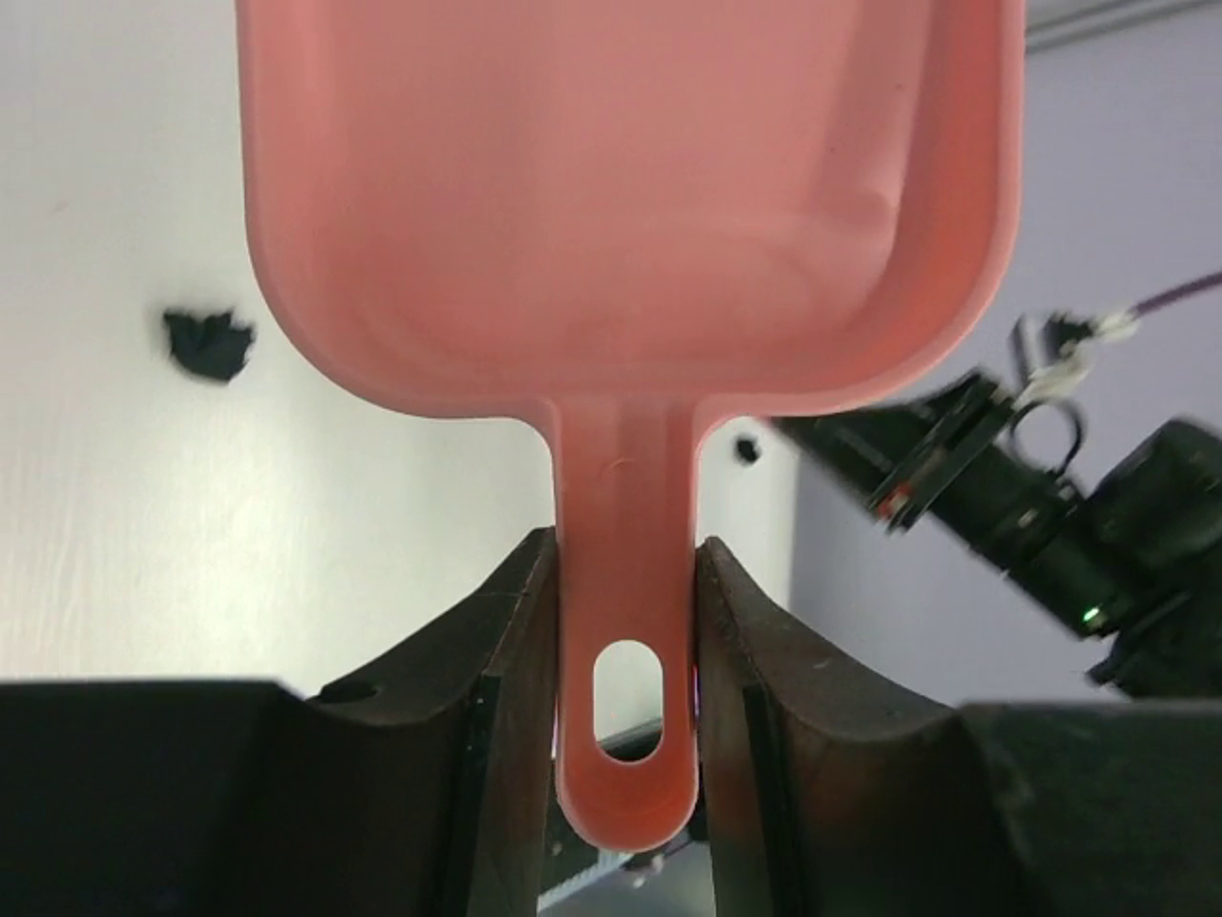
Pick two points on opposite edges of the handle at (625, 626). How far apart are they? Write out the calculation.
Real size: about 8.0 cm
Edge pixels: (624, 401), (626, 850)
Size in pixels = sqrt((626 - 624)^2 + (850 - 401)^2) = 449 px
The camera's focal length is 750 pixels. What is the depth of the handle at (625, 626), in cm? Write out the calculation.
Depth = focal length * real size / size in pixels = 750 * 8.0 / 449 = 13.4 cm
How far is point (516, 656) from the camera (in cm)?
8.8
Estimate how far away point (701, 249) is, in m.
0.156
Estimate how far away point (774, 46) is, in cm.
14.9
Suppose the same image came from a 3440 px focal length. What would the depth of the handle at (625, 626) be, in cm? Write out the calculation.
Depth = focal length * real size / size in pixels = 3440 * 8.0 / 449 = 61.3 cm
